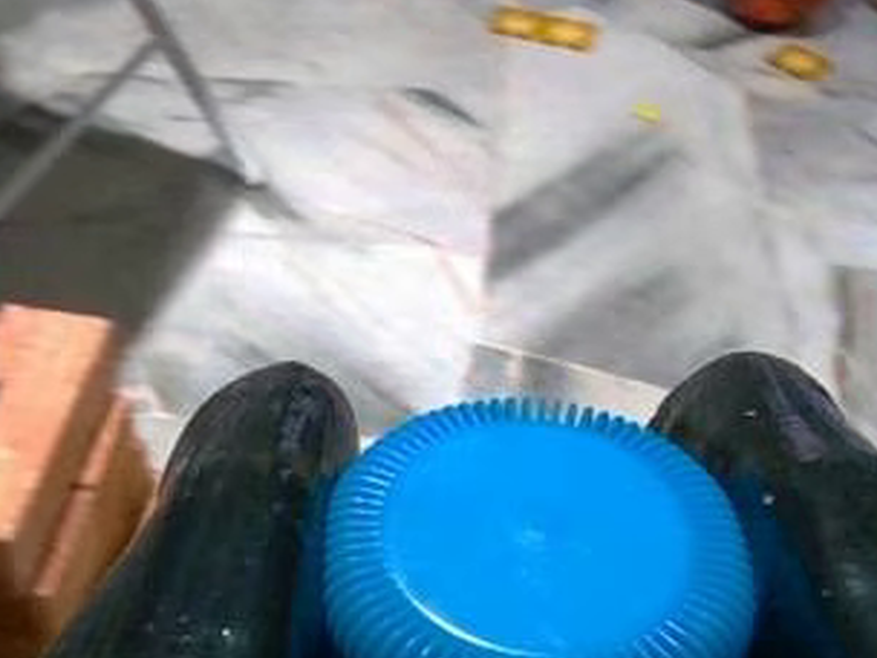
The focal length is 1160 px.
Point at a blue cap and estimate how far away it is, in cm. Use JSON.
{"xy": [540, 595], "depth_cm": 7.0}
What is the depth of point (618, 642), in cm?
6.7
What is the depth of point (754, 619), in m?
0.072
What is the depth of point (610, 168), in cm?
137.7
